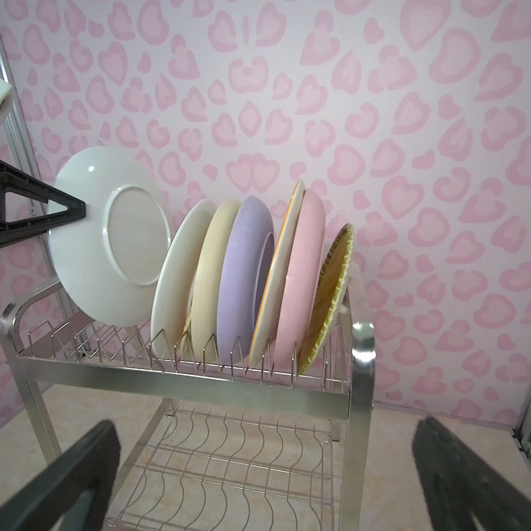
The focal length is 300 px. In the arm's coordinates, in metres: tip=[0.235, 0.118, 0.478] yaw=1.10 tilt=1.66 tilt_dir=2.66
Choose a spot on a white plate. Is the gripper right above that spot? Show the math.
White plate: at (117, 239)
Spot straight below the gripper: below the picture
Offset right in the picture ≈ -0.152 m
Offset up in the picture ≈ 0.237 m
Picture right, in the arm's axes = (cos(yaw), sin(yaw)) = (cos(1.10), sin(1.10)) = (0.454, 0.891)
Picture up, in the arm's axes = (-sin(yaw), cos(yaw)) = (-0.891, 0.454)
Move = offset right × picture right + offset up × picture up = -0.152 × (0.454, 0.891) + 0.237 × (-0.891, 0.454) = (-0.280, -0.028) m
Goal = tip + move = (0.235, 0.118) + (-0.280, -0.028) = (-0.045, 0.090) m
Distance to move = √((-0.280)² + (-0.028)²) = 0.281 m
Lined up (within 0.02 m)? 0.281 ≥ 0.02, so no
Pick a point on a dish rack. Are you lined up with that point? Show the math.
Dish rack: at (186, 382)
Spot straight below the gripper: below the picture
Offset right in the picture ≈ -0.079 m
Offset up in the picture ≈ 0.162 m
Picture right, in the arm's axes = (cos(yaw), sin(yaw)) = (cos(1.10), sin(1.10)) = (0.454, 0.891)
Picture up, in the arm's axes = (-sin(yaw), cos(yaw)) = (-0.891, 0.454)
Move = offset right × picture right + offset up × picture up = -0.079 × (0.454, 0.891) + 0.162 × (-0.891, 0.454) = (-0.180, 0.003) m
Goal = tip + move = (0.235, 0.118) + (-0.180, 0.003) = (0.055, 0.121) m
Distance to move = √((-0.180)² + 0.003²) = 0.180 m
Lined up (within 0.02 m)? 0.180 ≥ 0.02, so no
